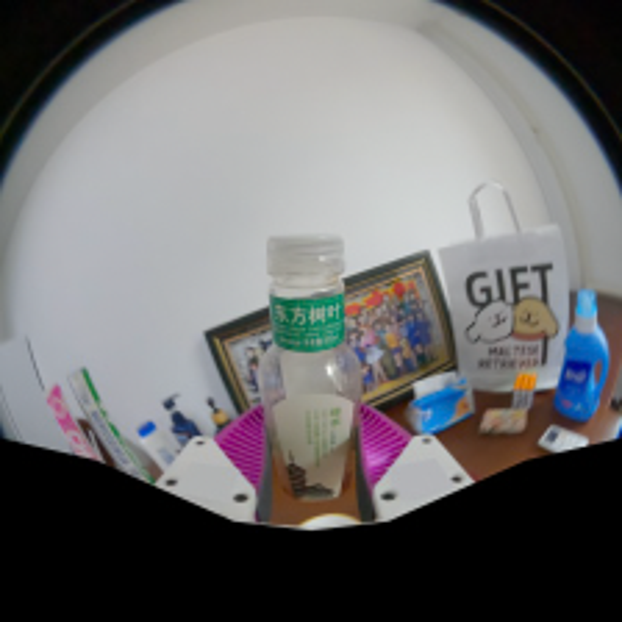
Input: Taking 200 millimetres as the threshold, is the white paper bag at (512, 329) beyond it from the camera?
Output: Yep
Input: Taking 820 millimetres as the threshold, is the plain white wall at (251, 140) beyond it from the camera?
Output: Nope
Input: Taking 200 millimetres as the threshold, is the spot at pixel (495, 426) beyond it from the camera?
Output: Yep
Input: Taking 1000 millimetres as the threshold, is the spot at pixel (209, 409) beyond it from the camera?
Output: Nope
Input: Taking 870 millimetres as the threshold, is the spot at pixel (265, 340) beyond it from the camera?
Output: Nope
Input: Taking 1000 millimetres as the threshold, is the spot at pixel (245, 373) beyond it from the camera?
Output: Nope
